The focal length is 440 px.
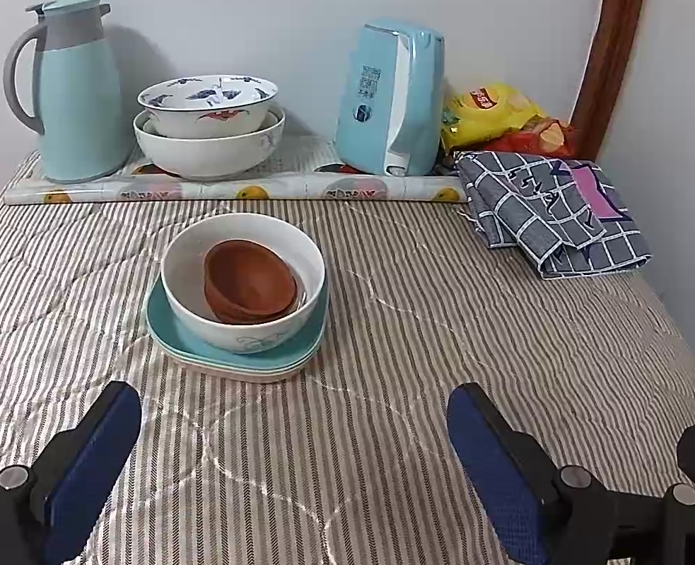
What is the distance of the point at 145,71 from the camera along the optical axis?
0.529 meters

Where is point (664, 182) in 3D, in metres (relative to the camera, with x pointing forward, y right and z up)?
(0.579, 0.542, 0.161)

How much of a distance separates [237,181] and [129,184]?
131mm

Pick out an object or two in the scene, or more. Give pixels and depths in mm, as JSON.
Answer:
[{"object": "folded checked cloth", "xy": [556, 211], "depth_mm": 523}, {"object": "teal thermos", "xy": [74, 90], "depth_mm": 407}, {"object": "white bowl", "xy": [187, 303], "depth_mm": 299}, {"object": "striped table", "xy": [301, 486], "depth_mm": 272}, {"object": "rolled patterned mat", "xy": [230, 187], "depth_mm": 481}]

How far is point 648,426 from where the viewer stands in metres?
0.341

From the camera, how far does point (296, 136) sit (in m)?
0.645

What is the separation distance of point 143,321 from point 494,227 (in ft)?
1.298

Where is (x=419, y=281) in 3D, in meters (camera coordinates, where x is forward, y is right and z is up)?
(0.441, 0.074, 0.000)

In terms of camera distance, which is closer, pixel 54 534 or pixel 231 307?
pixel 54 534

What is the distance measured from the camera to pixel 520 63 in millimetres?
643

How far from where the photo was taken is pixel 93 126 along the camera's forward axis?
1.474 ft

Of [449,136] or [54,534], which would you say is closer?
[54,534]

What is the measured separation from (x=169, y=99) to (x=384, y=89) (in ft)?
0.954

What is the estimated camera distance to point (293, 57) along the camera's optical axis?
57.3 cm

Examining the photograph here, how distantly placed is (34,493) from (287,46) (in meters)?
0.630

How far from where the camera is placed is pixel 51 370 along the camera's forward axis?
0.292 meters

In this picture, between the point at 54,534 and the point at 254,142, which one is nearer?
the point at 54,534

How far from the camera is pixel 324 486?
275 mm
